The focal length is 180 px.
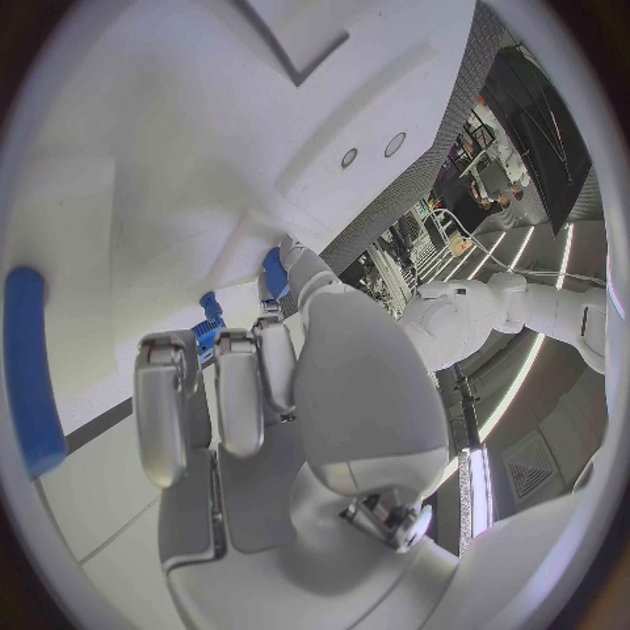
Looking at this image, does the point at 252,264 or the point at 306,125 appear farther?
the point at 252,264

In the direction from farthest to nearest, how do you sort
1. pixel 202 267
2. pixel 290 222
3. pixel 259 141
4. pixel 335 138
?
1. pixel 290 222
2. pixel 202 267
3. pixel 335 138
4. pixel 259 141

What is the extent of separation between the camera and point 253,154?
6.1 centimetres

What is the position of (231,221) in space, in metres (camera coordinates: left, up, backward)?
(0.042, 0.040, -0.086)

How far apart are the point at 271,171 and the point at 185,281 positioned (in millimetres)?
73

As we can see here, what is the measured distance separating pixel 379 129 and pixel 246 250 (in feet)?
0.367

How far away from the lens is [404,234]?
0.621m

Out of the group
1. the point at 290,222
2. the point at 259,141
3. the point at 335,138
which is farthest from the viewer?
the point at 290,222

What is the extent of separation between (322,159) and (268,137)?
0.039 meters

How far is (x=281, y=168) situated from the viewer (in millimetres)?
77

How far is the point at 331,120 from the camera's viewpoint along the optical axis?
6.6 centimetres

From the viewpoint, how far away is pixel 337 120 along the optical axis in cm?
6.7

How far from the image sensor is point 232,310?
0.645 feet

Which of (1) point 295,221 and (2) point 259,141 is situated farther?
(1) point 295,221

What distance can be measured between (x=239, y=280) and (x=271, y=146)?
101mm

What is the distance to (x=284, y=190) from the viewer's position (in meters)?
0.093

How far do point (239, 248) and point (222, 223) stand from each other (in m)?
0.028

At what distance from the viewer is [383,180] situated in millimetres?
156

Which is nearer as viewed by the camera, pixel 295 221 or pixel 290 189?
pixel 290 189

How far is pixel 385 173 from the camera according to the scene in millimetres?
144

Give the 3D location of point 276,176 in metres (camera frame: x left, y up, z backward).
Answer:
(0.017, 0.057, -0.080)

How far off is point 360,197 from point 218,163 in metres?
0.149

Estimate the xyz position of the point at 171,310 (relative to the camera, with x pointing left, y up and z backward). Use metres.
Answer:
(0.097, 0.002, -0.104)
